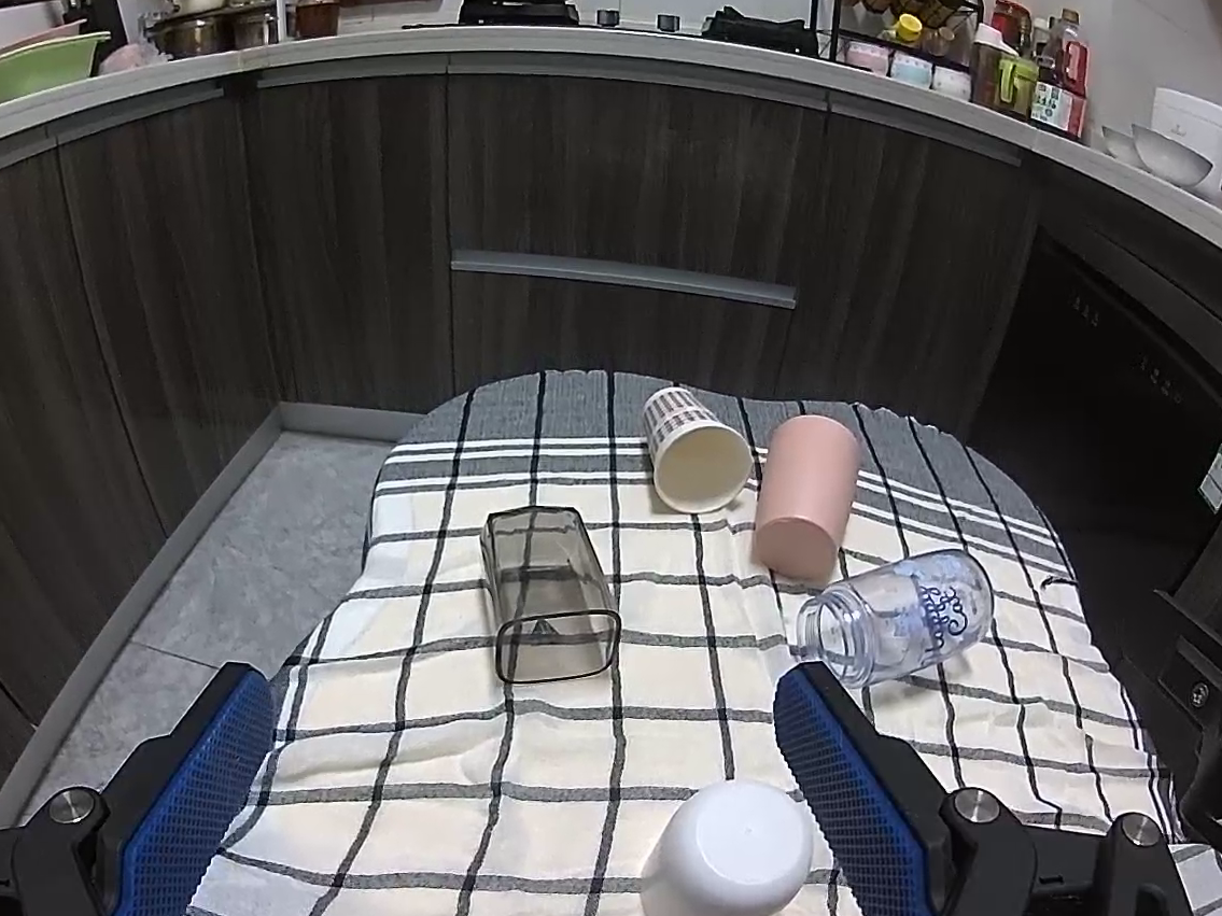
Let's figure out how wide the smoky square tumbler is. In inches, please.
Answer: Somewhere near 2.7 in.
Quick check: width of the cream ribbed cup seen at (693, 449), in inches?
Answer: Just about 3.7 in.
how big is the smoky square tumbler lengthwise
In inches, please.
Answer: It's 4.0 in long.
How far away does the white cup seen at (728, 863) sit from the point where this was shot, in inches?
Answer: Somewhere near 8.5 in.
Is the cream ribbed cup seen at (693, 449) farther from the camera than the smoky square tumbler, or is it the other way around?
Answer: That's the cream ribbed cup.
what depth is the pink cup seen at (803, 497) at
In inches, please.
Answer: Looks like 16.0 in.
